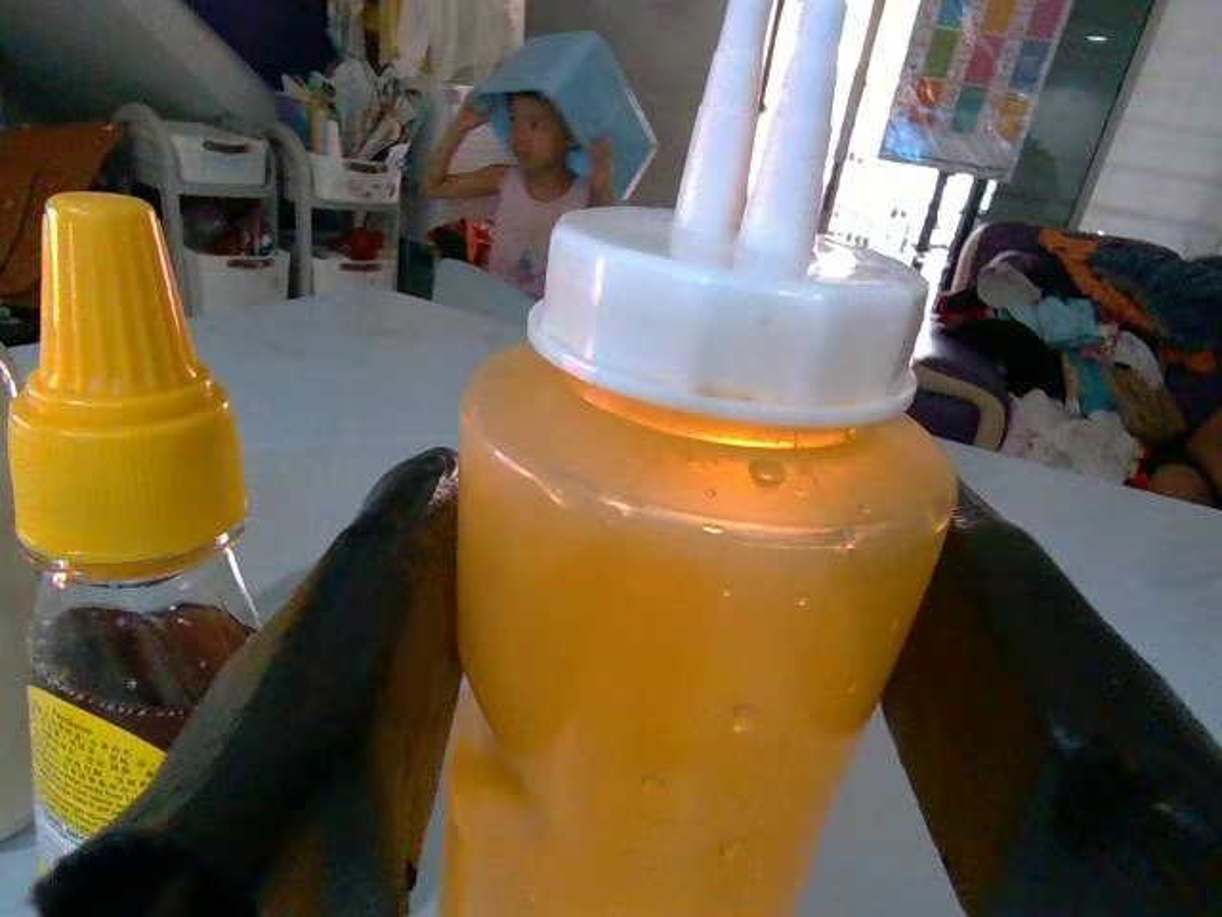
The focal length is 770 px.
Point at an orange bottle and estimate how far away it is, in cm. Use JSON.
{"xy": [697, 631], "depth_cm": 6.4}
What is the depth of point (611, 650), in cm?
6.6
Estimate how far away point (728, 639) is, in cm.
6.4
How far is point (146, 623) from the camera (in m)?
0.13
